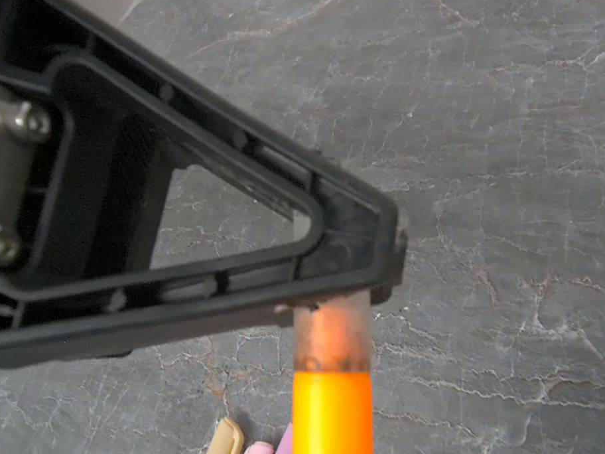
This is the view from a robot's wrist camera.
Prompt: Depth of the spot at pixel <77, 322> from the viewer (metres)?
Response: ~0.077 m

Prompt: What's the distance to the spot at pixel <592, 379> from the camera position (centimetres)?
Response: ~18.1 cm

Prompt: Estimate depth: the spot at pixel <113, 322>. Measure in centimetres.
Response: ~7.8 cm

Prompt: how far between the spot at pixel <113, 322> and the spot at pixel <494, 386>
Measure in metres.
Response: ~0.178 m

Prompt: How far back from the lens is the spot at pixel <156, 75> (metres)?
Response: ~0.088 m

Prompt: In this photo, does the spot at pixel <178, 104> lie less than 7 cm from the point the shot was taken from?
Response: no

